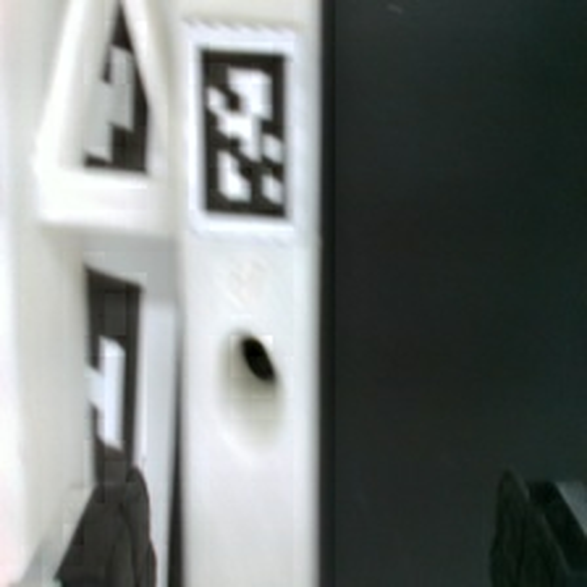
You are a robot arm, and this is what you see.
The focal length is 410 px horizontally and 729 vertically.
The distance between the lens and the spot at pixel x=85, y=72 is 12.2 centimetres.
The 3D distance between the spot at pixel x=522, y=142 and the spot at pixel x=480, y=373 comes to 3.9 centimetres.
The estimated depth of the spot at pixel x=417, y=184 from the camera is 11.9 centimetres.
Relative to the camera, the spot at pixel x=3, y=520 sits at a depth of 13.1 centimetres.
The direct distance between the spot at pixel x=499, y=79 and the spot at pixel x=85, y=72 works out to 11.8 centimetres.
